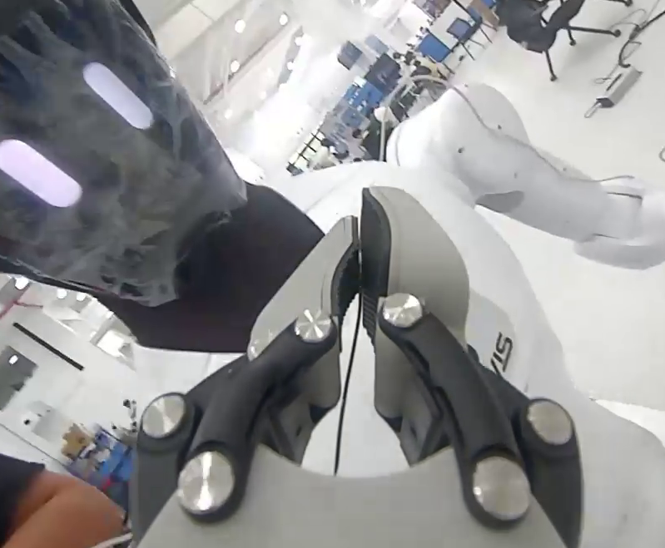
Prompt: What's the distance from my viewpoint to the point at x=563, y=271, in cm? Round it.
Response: Approximately 190 cm

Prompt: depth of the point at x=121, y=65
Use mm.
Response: Approximately 182 mm

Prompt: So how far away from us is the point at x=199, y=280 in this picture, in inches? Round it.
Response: Approximately 10 in

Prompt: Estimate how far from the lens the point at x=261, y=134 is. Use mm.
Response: Approximately 5195 mm

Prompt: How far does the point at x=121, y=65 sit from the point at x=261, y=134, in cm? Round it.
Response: Approximately 539 cm

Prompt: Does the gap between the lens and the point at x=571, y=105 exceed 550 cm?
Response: No

